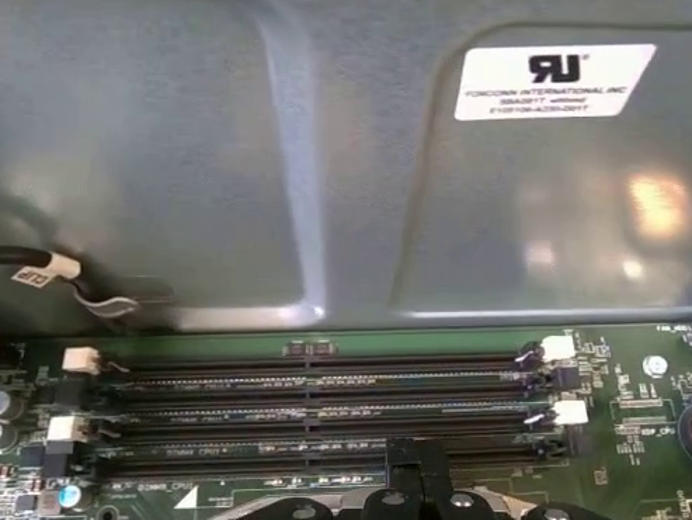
distance from camera to the grey case wall near column 344, row 159? (Unit: millimetres) Use a full sentence. -> The grey case wall near column 344, row 159 is at a depth of 109 mm.
Depth estimate for the spot at pixel column 100, row 495, please. (Unit: millimetres) Use a full sentence. -> The distance from the camera to the spot at pixel column 100, row 495 comes out to 164 mm.
How much greater is the camera distance to the spot at pixel column 90, row 217 than to the spot at pixel column 296, row 92? (Unit: millimetres) Use a full sentence. -> The extra depth of the spot at pixel column 90, row 217 over the spot at pixel column 296, row 92 is 37 mm.
How far does the grey case wall near column 344, row 159 sit from the spot at pixel column 296, row 92? (Unit: millimetres) Use a full sentence. -> The estimated distance from the grey case wall near column 344, row 159 to the spot at pixel column 296, row 92 is 18 mm.
